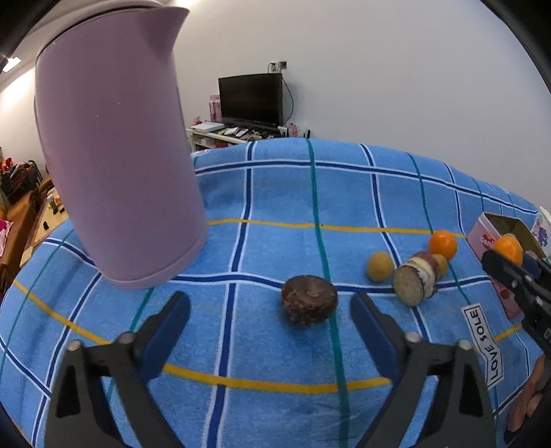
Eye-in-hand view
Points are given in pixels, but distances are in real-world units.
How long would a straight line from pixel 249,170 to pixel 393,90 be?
Somewhere around 126.9 centimeters.
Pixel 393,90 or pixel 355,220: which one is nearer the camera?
Pixel 355,220 is nearer the lens.
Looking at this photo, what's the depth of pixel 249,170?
Maybe 24.6 centimeters.
